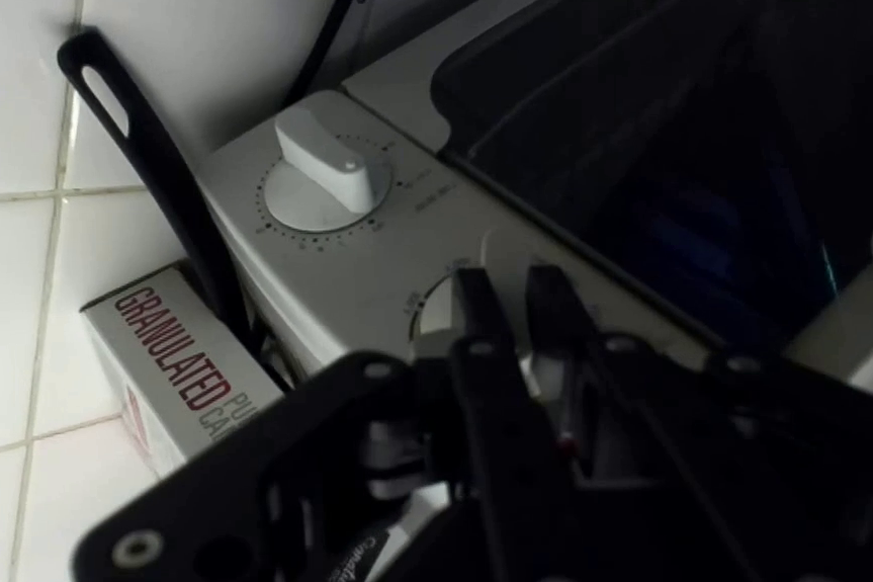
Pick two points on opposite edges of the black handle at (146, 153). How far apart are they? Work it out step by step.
True span ≈ 11.0 cm
Endpoints: (75, 37), (247, 316)
Span in the image = √((247 − 75)² + (316 − 37)²) = 328 px
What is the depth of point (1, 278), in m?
0.250
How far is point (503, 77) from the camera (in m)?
0.266
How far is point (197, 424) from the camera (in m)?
0.244
